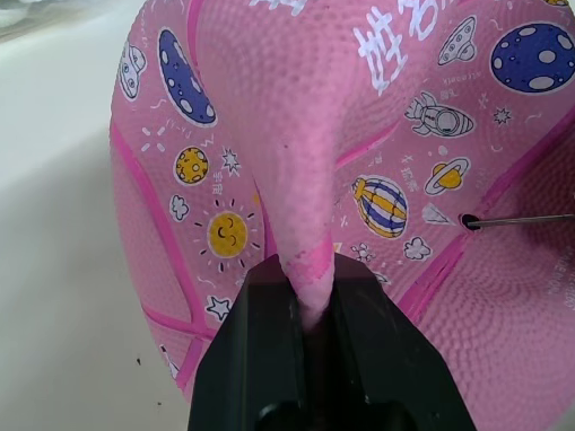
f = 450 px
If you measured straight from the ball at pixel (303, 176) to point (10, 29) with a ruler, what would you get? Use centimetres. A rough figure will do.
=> 39 centimeters.
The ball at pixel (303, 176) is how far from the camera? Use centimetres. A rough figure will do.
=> 7 centimeters.
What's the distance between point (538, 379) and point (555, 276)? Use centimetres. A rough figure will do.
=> 4 centimeters.
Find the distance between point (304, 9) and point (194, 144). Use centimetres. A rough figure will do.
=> 6 centimeters.
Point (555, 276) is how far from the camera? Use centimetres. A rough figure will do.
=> 13 centimeters.
